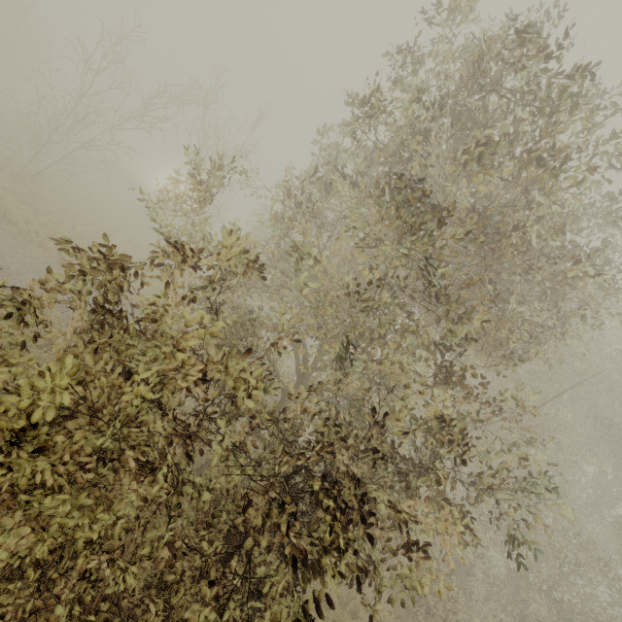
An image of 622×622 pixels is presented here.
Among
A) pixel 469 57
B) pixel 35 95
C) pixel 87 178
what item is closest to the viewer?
pixel 469 57

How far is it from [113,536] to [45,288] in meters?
2.85

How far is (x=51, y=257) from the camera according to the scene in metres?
12.4

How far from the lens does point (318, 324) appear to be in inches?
327

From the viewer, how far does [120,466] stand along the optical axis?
11.3 ft

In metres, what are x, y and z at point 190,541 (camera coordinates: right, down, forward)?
(-1.52, 2.91, 3.93)

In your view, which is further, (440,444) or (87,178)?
(87,178)

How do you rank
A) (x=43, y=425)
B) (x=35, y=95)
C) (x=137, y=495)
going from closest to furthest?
(x=43, y=425) → (x=137, y=495) → (x=35, y=95)

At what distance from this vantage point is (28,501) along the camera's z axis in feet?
10.0

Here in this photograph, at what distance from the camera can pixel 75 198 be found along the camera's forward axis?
61.6ft

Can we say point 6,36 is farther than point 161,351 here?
Yes

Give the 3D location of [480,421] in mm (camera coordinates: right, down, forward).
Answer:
(2335, 1519, 4281)

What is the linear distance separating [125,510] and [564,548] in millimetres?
15763

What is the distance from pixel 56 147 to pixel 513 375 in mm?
32148

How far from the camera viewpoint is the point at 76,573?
11.4ft

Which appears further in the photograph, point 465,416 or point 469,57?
point 469,57

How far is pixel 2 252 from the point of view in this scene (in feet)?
34.9

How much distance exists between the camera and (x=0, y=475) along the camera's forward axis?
2.27 metres

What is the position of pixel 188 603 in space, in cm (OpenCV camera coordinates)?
(-153, 363, 387)

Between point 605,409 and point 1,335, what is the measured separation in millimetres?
18261
